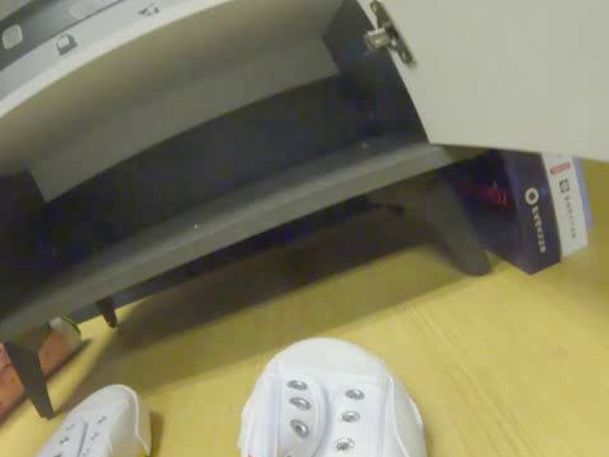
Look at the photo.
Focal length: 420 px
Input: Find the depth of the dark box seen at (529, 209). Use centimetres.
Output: It's about 28.6 cm away.
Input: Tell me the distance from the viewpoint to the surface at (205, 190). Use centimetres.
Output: Somewhere near 55.1 cm.
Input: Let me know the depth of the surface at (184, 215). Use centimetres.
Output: Approximately 49.0 cm.
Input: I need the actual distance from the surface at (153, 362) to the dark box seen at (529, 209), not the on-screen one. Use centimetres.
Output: That's roughly 38.1 cm.
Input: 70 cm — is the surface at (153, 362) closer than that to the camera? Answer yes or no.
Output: Yes
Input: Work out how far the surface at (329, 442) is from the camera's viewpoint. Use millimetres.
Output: About 136 mm from the camera.
